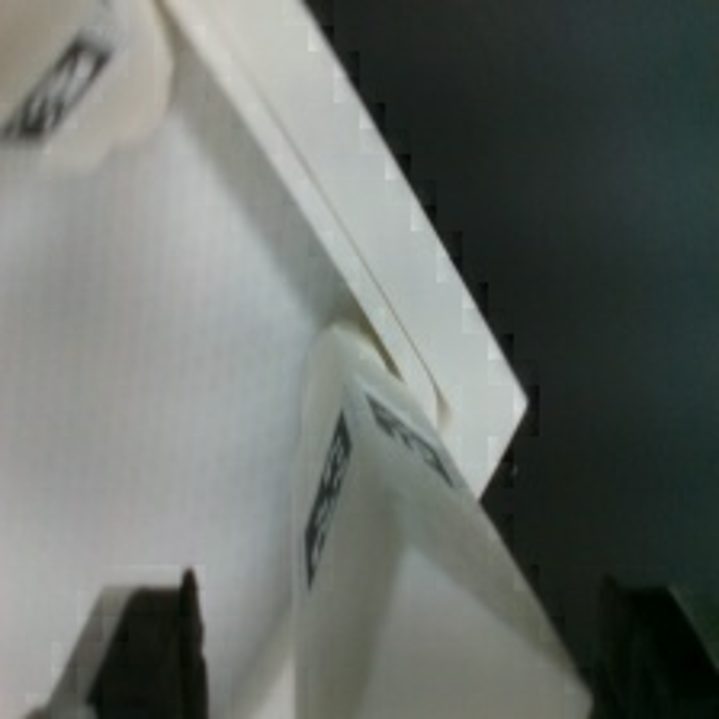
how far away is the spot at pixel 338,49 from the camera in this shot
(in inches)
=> 7.4
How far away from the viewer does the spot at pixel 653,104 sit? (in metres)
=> 0.210
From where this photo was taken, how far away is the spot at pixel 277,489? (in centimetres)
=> 20.0
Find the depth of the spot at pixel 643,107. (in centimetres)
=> 20.9
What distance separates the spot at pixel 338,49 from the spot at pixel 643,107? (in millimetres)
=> 126
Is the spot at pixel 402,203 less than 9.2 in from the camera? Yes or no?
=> Yes.
